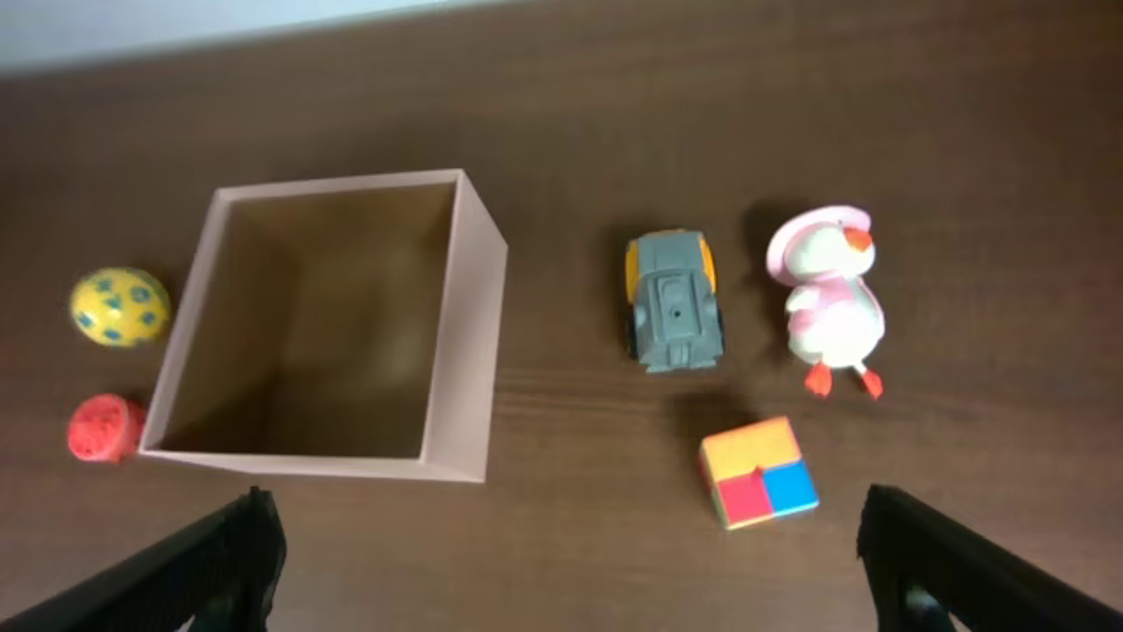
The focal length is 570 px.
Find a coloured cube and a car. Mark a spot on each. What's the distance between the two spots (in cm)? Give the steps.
Coloured cube: pixel (758, 474), depth ≈ 31.5 cm
Car: pixel (676, 327), depth ≈ 33.7 cm
Gap across the image ≈ 9.1 cm
Depth gap = 33.7 - 31.5 = 2.2 cm
Total distance = √(gap across the image² + depth gap²) = √(9.1² + 2.2²) = 9.4 cm
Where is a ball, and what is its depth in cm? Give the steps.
Position in the image: (118, 299)
Edges: (121, 269), (121, 346)
Apparent size = 346 - 269 = 77 px
Physical size ≈ 6.3 cm
Distance from the camera = focal length · physical size / apparent size = 570 · 6.3 / 77 = 46.6 cm
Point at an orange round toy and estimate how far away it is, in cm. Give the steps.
Position in the image: (107, 422)
Edges: (107, 395), (107, 460)
Apparent size = 460 - 395 = 65 px
Physical size ≈ 5.2 cm
Distance from the camera = focal length · physical size / apparent size = 570 · 5.2 / 65 = 45.6 cm
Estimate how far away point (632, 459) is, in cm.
38.1
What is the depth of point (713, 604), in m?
0.340
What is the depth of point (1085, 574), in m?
0.311
